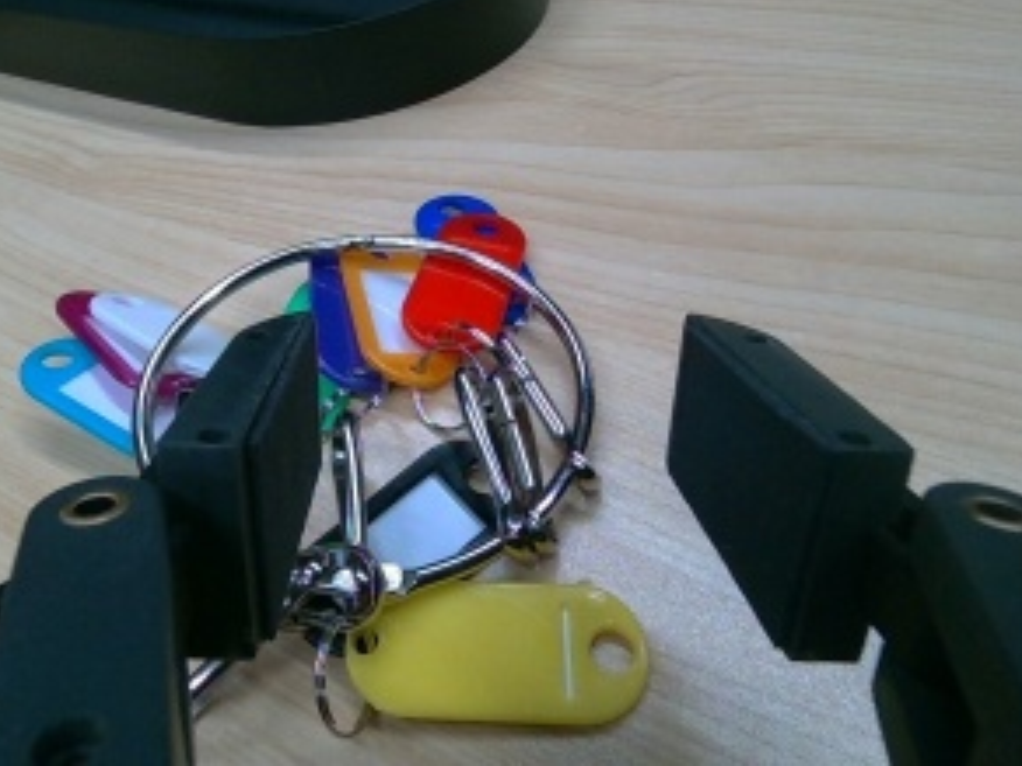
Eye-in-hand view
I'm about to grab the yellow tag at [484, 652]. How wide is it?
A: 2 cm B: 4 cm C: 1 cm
A
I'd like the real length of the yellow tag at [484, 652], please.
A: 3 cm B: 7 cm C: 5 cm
C
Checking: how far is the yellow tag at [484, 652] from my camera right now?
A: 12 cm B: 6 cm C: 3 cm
A
